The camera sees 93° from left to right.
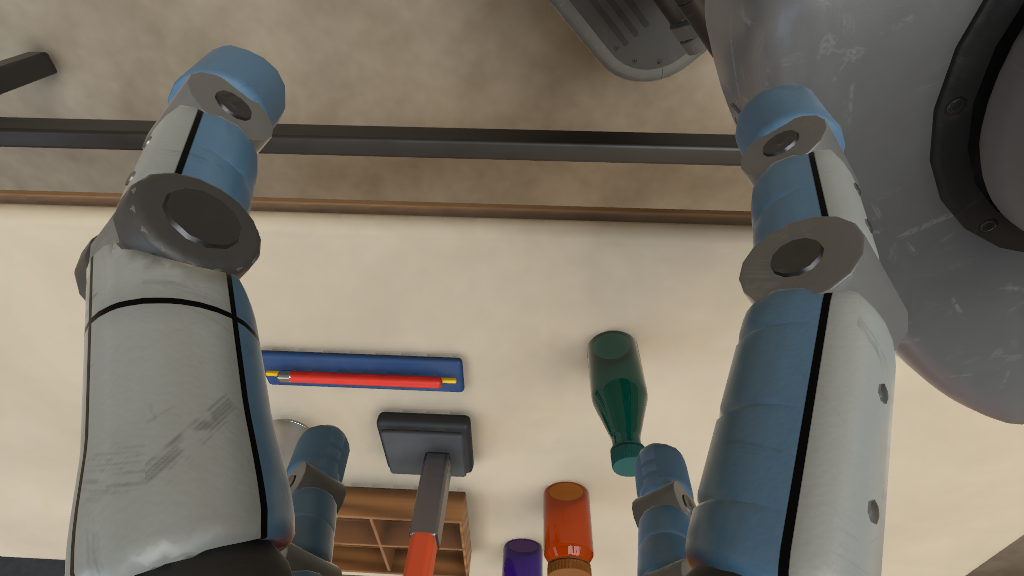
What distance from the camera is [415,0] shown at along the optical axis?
1.082 meters

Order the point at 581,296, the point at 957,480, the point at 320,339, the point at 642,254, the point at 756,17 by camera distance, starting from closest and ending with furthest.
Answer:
the point at 756,17, the point at 642,254, the point at 581,296, the point at 320,339, the point at 957,480

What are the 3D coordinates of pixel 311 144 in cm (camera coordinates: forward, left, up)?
(96.3, 39.2, 28.0)

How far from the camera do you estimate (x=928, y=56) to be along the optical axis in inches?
5.57

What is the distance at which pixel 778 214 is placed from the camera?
0.069 metres

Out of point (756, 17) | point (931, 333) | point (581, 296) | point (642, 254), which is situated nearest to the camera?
point (756, 17)

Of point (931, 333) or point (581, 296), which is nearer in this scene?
point (931, 333)

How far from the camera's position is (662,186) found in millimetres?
1333

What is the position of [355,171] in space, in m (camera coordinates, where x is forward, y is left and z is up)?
(1.347, 0.428, 0.318)

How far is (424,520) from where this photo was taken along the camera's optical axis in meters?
0.613

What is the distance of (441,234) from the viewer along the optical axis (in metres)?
0.504

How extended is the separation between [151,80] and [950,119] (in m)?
1.549

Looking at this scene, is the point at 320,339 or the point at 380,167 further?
the point at 380,167

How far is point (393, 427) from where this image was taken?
0.676m

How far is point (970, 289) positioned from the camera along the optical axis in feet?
0.630

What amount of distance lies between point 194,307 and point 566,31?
47.74 inches

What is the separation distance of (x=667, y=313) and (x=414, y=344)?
302 mm

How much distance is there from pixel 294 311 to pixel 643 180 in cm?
101.3

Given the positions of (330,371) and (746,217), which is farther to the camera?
(330,371)

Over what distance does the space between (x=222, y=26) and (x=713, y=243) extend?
3.974ft

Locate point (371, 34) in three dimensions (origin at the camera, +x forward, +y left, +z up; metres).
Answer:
(1.129, 0.322, 0.580)

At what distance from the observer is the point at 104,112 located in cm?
127.4

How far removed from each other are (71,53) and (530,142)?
115.7 centimetres
